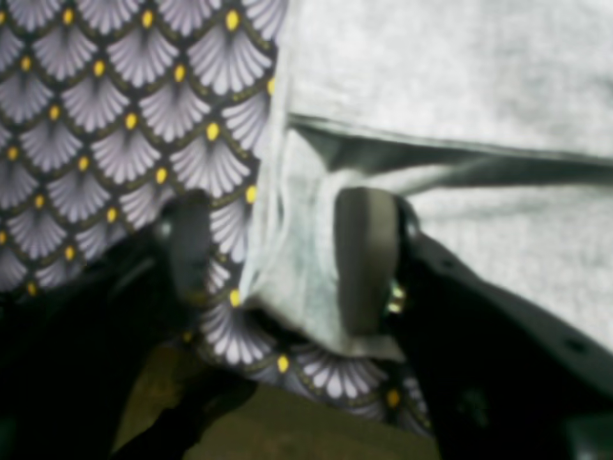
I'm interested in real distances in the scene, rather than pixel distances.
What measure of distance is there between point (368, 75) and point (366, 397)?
107 millimetres

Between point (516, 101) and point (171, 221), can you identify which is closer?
point (171, 221)

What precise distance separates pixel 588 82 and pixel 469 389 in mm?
92

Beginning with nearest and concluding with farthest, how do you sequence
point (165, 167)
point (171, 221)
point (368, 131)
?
point (171, 221)
point (368, 131)
point (165, 167)

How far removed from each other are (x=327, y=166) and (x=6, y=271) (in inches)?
6.00

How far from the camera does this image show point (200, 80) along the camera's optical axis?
0.404 feet

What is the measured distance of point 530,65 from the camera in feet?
0.345

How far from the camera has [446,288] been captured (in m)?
0.075

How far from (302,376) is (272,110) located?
9.3cm

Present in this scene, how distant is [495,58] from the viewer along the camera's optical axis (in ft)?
0.352

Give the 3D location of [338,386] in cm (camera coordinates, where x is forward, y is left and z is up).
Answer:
(12.1, -1.1, -5.4)

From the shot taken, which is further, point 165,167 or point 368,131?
point 165,167

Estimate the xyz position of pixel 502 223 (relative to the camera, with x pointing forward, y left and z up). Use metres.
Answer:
(0.104, -0.056, 0.002)

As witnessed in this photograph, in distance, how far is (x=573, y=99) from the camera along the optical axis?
104mm

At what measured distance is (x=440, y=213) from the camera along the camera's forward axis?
0.351 feet

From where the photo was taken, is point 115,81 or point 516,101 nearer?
point 516,101

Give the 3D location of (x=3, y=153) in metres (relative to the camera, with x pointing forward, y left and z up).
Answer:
(0.142, 0.134, 0.034)

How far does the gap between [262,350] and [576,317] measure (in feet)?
0.313

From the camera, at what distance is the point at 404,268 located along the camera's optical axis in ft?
0.278

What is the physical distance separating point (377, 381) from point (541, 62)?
10.8 cm

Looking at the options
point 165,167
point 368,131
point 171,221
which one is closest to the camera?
point 171,221

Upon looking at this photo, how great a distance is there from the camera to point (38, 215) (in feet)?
0.461

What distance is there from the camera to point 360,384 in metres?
0.119
